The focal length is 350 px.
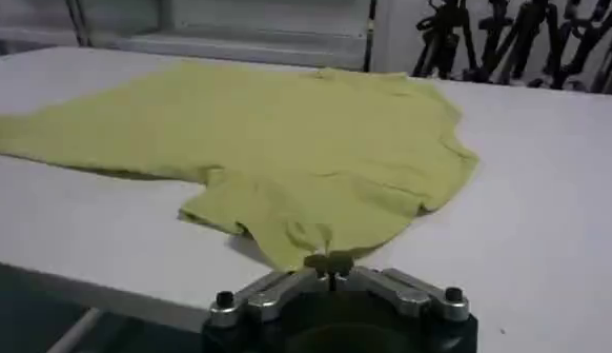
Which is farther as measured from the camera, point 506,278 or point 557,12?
point 557,12

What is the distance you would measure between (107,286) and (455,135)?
39.1 cm

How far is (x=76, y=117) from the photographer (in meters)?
0.444

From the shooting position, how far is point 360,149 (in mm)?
382

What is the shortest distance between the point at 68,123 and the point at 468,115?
0.523 meters

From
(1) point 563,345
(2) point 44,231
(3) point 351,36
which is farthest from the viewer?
(3) point 351,36

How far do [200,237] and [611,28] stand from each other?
1.462 metres

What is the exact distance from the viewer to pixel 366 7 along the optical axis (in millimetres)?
1362

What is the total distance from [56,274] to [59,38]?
4.664 feet

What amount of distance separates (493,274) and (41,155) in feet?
1.375

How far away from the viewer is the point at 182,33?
142.8cm

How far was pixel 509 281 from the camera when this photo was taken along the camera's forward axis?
219mm

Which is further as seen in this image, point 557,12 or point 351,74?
point 557,12

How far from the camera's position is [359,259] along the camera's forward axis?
0.236m

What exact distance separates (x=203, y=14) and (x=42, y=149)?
53.77 inches

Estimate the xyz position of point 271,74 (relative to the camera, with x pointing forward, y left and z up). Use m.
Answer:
(0.650, 0.062, 0.187)

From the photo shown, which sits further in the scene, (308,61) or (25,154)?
(308,61)

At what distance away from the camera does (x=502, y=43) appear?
113.9 cm

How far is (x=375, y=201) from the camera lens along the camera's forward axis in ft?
0.953

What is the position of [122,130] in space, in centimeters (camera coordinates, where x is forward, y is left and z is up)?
(41.3, 21.3, 5.3)

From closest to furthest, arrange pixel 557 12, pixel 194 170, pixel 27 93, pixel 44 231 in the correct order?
pixel 44 231 → pixel 194 170 → pixel 27 93 → pixel 557 12

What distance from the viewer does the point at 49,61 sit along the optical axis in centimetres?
70.9

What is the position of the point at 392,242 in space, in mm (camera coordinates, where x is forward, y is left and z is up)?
(251, -64, -48)
